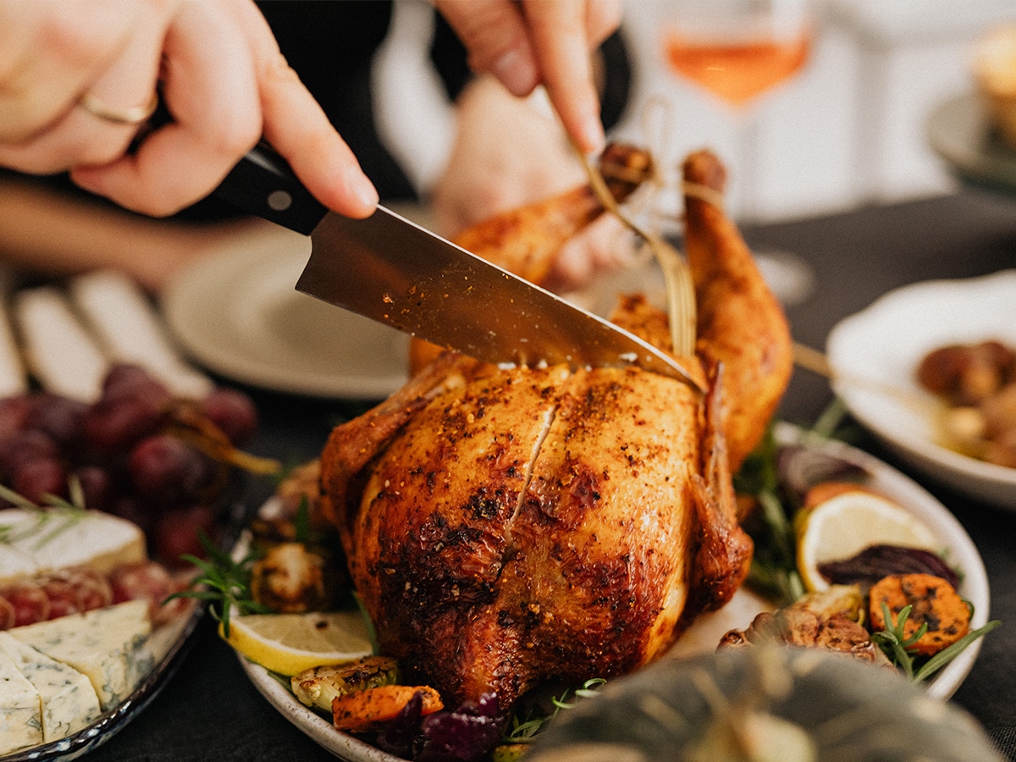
A ruler laid along the lemon slice near column 300, row 638 would read about 2.5 inches.
In terms of distance to the camera, between the white dinner plate near column 278, row 324 and the roasted vegetable near column 814, row 626 the larger belongs to the white dinner plate.
The width across the rosemary sprig near column 905, row 643 works out to 1.2 inches.
